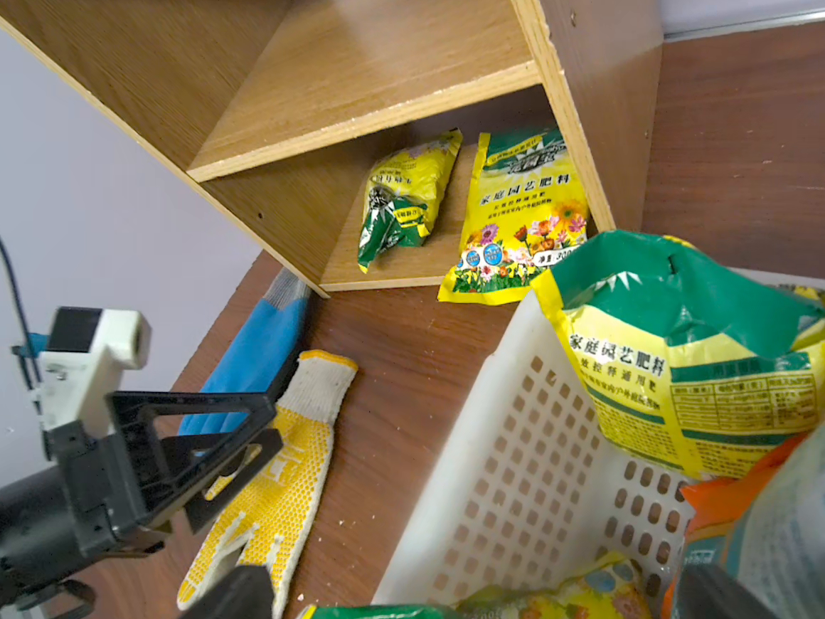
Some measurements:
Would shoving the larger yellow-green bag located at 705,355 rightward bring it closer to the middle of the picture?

no

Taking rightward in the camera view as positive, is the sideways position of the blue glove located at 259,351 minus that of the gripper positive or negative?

negative

